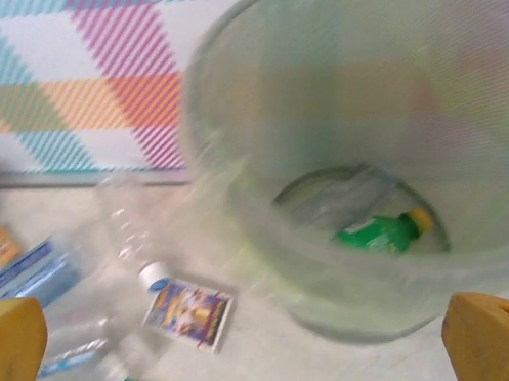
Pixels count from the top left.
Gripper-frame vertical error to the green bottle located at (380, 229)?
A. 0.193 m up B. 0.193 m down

B

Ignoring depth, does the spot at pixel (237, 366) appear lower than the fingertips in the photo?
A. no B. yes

B

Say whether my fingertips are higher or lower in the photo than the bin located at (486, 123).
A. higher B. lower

B

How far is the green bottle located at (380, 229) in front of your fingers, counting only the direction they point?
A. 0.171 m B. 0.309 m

B

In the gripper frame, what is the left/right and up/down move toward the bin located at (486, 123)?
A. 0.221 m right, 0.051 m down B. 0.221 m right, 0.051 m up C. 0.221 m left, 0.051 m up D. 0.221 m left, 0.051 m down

A

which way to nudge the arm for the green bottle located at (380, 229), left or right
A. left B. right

B

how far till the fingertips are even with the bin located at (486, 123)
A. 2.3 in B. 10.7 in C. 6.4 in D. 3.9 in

B

